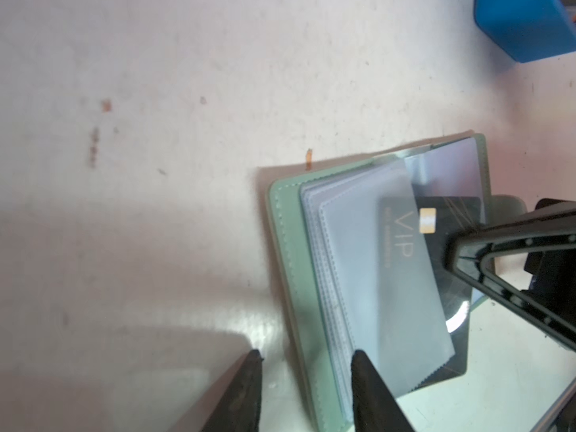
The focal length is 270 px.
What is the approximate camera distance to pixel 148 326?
83 millimetres

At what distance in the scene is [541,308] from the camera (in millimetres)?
113

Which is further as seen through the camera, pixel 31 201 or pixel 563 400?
pixel 563 400

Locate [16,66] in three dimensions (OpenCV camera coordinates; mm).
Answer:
(-63, -33, 67)

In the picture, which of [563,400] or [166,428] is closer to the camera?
[166,428]

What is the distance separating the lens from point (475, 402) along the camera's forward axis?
0.180m

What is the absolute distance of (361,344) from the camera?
0.350ft

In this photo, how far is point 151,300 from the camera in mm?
83

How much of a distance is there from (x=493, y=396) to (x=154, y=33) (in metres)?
0.292

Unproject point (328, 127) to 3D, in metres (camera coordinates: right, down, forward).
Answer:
(0.017, -0.035, 0.110)

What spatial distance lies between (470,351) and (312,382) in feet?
0.467

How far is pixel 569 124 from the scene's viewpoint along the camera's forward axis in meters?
0.267

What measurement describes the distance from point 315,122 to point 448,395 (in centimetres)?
18.0

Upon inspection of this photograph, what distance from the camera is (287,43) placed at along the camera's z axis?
100 mm

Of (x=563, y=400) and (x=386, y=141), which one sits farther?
(x=563, y=400)

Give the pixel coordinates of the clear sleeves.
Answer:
[369, 279]

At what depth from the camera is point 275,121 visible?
0.325 feet

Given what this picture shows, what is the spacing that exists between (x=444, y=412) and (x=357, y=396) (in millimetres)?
129
